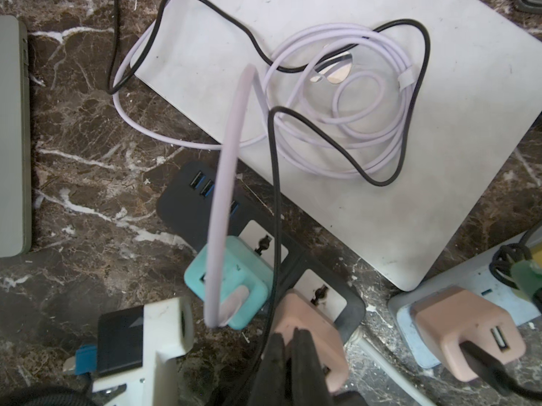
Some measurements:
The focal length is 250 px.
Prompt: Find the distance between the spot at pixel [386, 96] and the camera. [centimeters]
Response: 19.5 centimeters

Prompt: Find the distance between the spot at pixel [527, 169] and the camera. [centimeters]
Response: 18.7 centimeters

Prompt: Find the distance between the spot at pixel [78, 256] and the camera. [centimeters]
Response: 24.3 centimeters

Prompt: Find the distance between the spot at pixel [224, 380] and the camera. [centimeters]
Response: 21.5 centimeters

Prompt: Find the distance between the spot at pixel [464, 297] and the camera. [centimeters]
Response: 14.7 centimeters

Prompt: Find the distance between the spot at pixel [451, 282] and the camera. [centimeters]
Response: 17.0 centimeters

